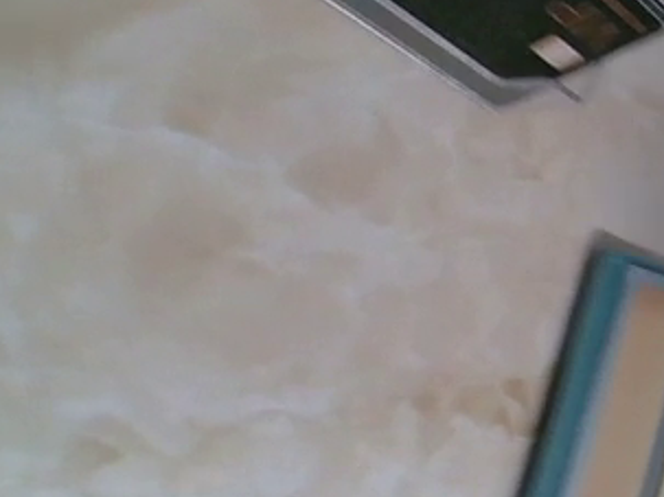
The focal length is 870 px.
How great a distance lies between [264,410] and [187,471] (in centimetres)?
2.4

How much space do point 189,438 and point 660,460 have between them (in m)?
0.18

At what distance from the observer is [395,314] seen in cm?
24.3

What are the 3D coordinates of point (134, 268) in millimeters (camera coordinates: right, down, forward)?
(-44, 4, 201)

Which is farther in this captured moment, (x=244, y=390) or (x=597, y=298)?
(x=597, y=298)

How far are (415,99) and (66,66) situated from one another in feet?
0.30

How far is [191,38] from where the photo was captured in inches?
7.78

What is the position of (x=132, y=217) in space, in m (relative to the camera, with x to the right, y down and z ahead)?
(-0.044, -0.007, 0.199)

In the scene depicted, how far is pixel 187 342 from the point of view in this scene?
0.695 ft

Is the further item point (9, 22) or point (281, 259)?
point (281, 259)

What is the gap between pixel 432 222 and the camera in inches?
9.60

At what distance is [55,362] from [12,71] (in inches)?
2.50

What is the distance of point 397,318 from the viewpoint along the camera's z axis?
0.24m

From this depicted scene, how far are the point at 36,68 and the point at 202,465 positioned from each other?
103 millimetres

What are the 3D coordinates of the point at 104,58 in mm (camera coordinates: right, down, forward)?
(-48, -41, 189)

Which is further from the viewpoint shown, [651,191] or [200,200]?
[651,191]

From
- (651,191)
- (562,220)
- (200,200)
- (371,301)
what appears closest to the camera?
(200,200)

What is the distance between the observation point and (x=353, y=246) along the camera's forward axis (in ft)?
0.76

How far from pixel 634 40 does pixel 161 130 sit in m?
0.12

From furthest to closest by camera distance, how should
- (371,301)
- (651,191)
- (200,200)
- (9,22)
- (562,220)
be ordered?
(651,191) → (562,220) → (371,301) → (200,200) → (9,22)

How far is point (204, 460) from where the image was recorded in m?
0.22

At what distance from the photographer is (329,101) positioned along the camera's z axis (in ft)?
0.72

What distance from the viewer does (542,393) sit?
11.06 inches
